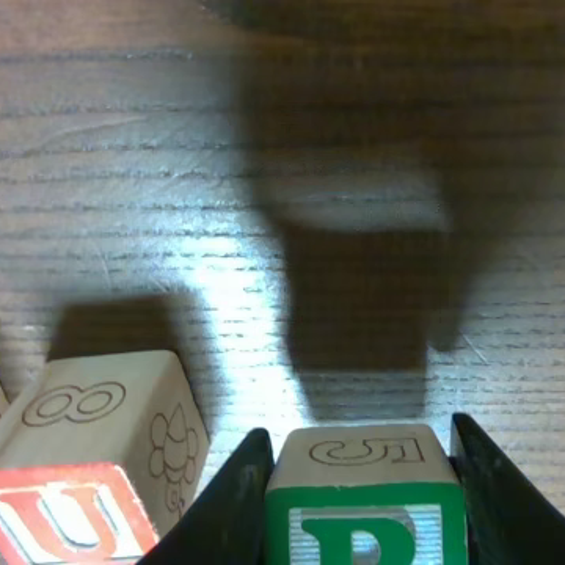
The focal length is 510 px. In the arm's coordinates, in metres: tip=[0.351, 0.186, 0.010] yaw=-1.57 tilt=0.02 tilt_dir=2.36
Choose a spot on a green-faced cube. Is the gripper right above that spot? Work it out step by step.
Green-faced cube: at (364, 496)
Where the gripper would land: (349, 399)
Offset right in the picture ≈ 0.003 m
Offset up in the picture ≈ 0.011 m (measured in the arm's xy plane; from this camera angle, the point appears below the landing spot)
Picture right, in the arm's axes = (cos(yaw), sin(yaw)) = (cos(-1.57), sin(-1.57)) = (0.001, -1.000)
Picture up, in the arm's axes = (-sin(yaw), cos(yaw)) = (1.000, 0.001)
Move = offset right × picture right + offset up × picture up = 0.003 × (0.001, -1.000) + 0.011 × (1.000, 0.001) = (0.011, -0.003) m
Target = tip + move = (0.351, 0.186) + (0.011, -0.003) = (0.362, 0.183) m
Distance to move = √(0.011² + (-0.003)²) = 0.011 m
Lined up (within 0.02 m)? 0.011 < 0.02, so yes
